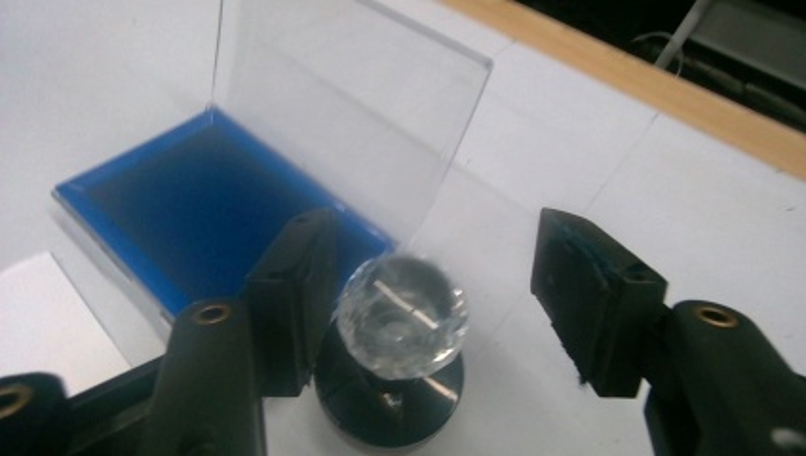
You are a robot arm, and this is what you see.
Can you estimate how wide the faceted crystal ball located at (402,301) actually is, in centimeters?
My estimate is 3.3 cm.
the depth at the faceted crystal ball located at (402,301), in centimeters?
10.6 cm.
